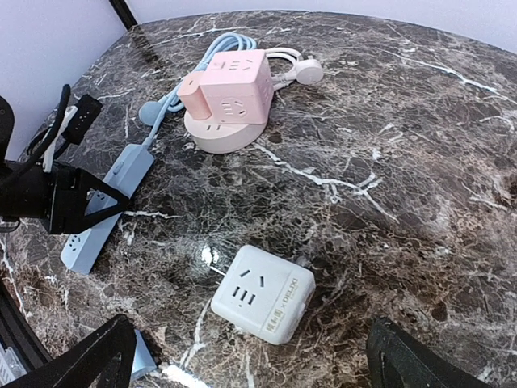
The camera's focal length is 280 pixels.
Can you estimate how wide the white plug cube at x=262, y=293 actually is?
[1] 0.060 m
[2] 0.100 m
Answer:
1
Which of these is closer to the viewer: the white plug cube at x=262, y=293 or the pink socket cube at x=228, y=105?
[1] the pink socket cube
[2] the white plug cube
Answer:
2
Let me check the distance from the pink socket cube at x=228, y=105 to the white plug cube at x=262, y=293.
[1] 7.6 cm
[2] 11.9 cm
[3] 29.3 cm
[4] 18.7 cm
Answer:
4
